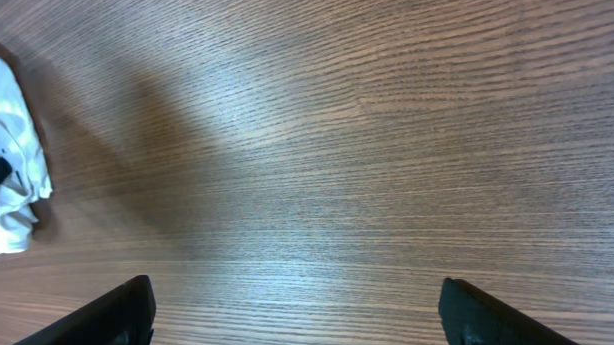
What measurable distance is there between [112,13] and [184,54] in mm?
63

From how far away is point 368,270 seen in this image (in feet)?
0.681

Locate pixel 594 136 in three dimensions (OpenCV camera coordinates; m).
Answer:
(0.129, -0.016, 0.145)

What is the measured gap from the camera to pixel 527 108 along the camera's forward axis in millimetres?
151

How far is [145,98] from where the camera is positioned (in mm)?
229

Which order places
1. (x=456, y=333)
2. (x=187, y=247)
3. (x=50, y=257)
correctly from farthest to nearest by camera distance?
(x=50, y=257)
(x=187, y=247)
(x=456, y=333)

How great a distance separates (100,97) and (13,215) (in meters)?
0.187

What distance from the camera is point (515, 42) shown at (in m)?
0.144

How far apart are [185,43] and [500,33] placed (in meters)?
0.175

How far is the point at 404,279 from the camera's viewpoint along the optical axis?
200 millimetres

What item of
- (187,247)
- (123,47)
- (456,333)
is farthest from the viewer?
(187,247)

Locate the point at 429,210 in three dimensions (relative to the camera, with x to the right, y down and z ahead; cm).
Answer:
(6.9, 2.1, 18.2)

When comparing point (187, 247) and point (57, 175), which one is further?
point (57, 175)

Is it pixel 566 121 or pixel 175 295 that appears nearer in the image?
pixel 566 121

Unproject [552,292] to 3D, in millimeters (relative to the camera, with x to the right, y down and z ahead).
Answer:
(131, 64, 172)

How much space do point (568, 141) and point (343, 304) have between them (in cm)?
16.0

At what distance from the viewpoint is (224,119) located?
8.32 inches

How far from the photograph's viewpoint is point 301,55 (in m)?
0.180

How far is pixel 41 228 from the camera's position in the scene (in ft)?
1.091

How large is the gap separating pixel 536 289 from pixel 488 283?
0.023m

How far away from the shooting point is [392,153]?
17.9 centimetres

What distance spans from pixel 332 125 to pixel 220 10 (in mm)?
94

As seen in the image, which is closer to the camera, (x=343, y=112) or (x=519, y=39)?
(x=519, y=39)
